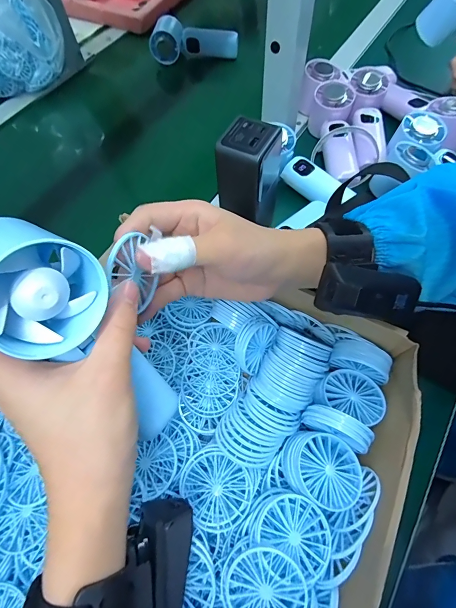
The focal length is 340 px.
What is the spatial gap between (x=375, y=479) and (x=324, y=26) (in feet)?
5.77

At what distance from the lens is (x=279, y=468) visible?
0.885 feet

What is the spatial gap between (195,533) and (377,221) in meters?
0.26

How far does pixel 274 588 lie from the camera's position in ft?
0.71

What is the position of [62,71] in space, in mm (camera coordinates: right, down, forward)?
(-287, -404, 572)

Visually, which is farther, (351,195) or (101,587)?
(351,195)

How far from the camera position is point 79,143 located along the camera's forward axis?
27.71 inches

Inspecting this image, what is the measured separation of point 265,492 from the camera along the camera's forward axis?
259mm

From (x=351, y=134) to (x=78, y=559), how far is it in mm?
507

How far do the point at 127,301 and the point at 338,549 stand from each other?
217 millimetres

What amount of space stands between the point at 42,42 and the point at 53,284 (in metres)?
0.64

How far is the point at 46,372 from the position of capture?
0.523 ft

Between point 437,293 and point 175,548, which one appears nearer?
point 175,548

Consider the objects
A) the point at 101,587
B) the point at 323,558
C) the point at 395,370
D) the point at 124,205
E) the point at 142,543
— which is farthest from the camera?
the point at 124,205

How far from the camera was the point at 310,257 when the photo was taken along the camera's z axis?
0.25 m

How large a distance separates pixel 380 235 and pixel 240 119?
180 millimetres

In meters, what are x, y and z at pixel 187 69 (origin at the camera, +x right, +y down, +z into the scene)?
(-0.076, -0.440, 0.622)

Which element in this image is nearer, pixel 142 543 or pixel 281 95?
pixel 142 543

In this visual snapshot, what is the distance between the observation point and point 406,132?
41.6 cm

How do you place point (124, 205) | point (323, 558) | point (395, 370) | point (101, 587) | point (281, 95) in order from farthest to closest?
1. point (124, 205)
2. point (281, 95)
3. point (395, 370)
4. point (323, 558)
5. point (101, 587)

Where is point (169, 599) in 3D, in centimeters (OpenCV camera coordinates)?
(-3.3, 16.7, 19.0)

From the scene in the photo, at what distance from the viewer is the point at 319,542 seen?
0.762 feet

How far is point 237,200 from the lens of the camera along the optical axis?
1.212 ft
